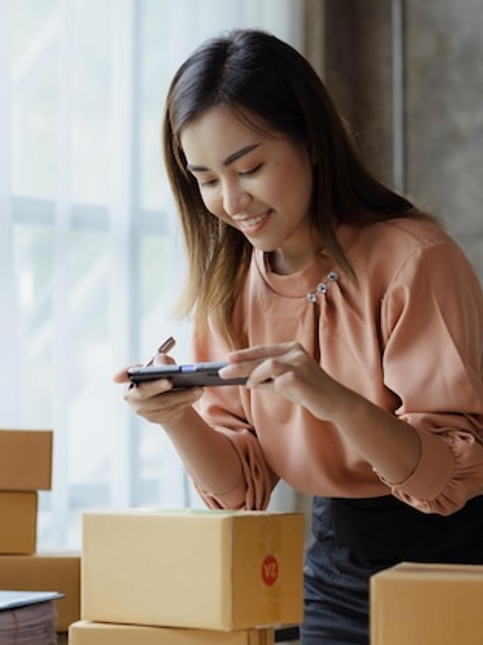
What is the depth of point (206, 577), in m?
2.462
